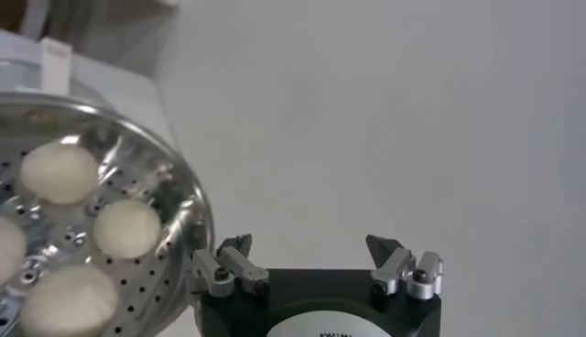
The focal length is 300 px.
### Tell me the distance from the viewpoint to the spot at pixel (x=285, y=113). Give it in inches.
22.3

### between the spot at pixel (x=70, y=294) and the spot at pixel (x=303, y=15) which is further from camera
spot at pixel (x=303, y=15)

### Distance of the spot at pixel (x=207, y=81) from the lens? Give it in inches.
28.5

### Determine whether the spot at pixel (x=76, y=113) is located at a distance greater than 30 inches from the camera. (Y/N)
N

